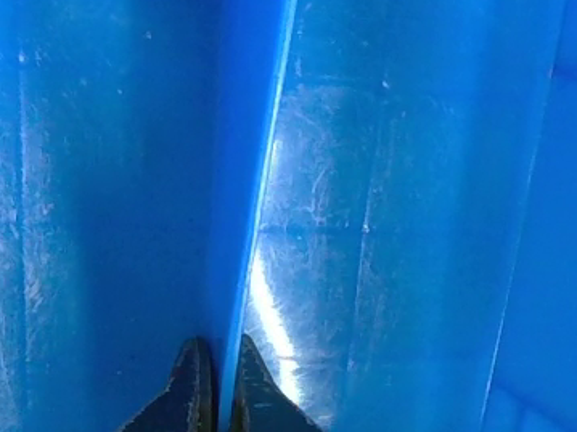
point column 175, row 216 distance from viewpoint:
14.0 centimetres
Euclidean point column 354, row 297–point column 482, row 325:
3.7 centimetres
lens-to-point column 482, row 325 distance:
16.9 centimetres
